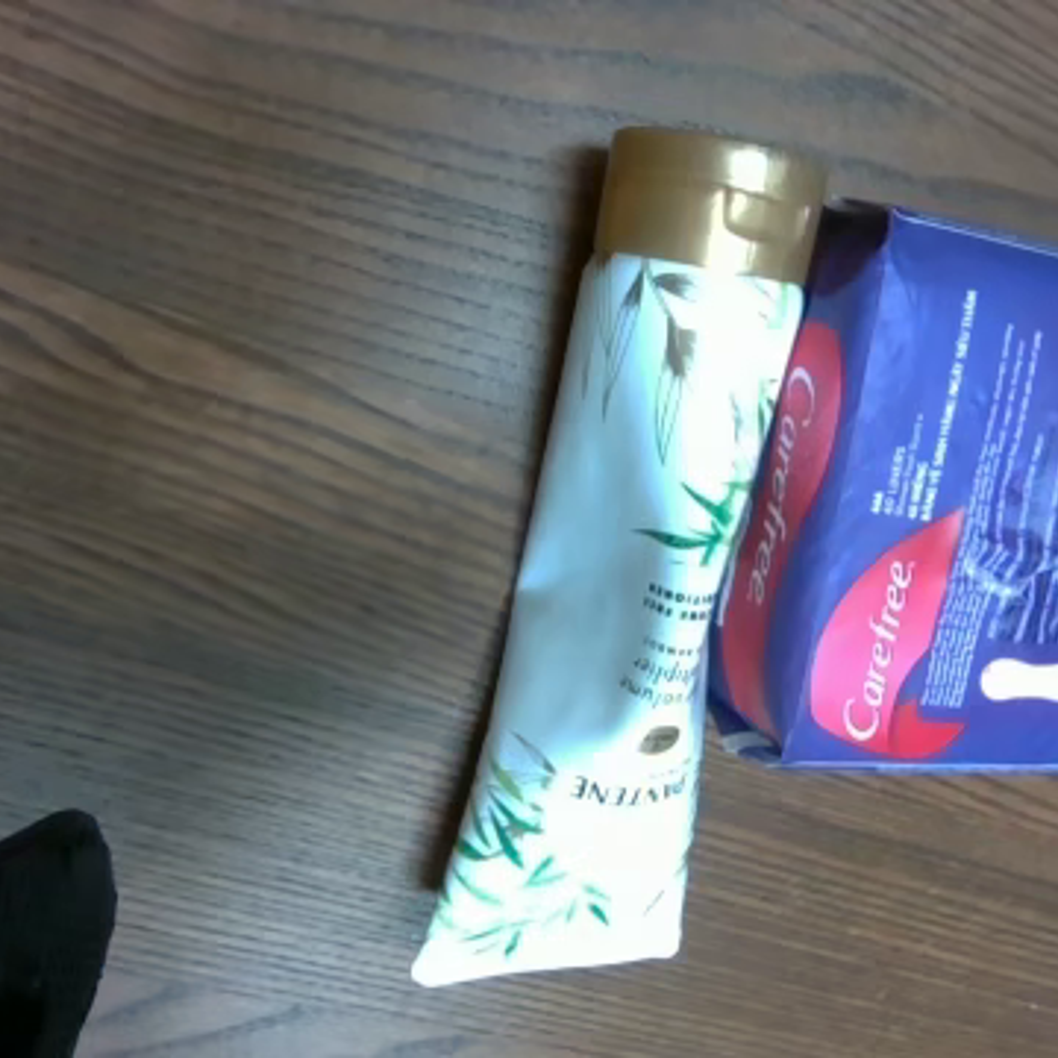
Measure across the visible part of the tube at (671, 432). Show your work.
Real size ≈ 20.2 cm
Endpoints: (542, 967), (743, 141)
Size in pixels = √((743 - 542)² + (967 - 141)²) = 850 px
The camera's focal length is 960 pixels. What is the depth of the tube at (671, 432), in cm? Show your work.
Distance = focal length · real size / size in pixels = 960 · 20.2 / 850 = 22.8 cm
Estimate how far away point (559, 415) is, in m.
0.214
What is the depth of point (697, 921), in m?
0.279
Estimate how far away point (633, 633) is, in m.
0.208
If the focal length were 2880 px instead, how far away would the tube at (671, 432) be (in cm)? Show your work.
Distance = focal length · real size / size in pixels = 2880 · 20.2 / 850 = 68.4 cm
